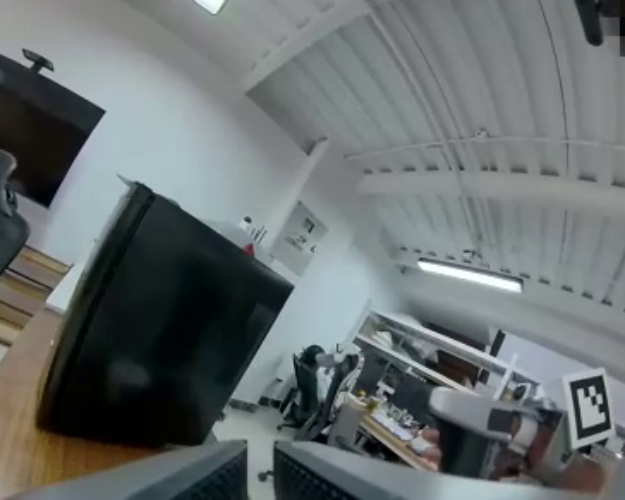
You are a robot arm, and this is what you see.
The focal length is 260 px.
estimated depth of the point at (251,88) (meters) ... 2.20
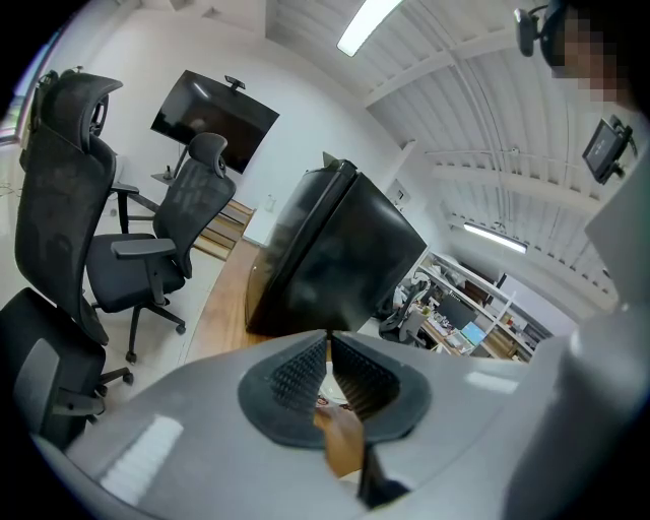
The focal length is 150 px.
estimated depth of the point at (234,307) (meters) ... 0.41
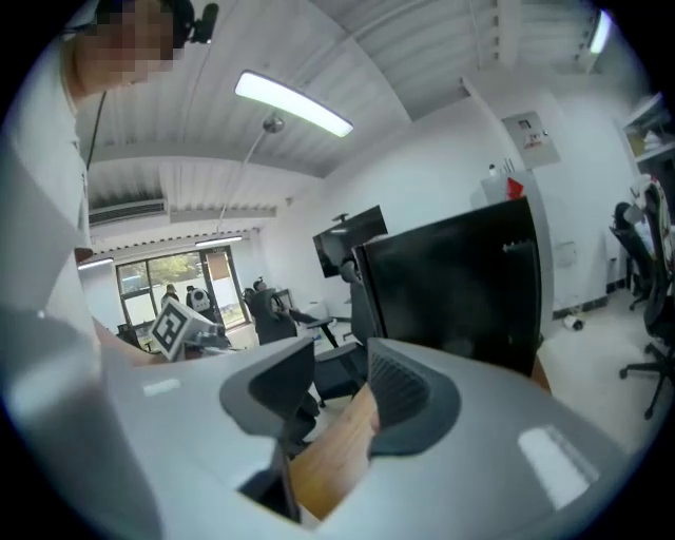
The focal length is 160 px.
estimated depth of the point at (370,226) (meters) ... 1.83
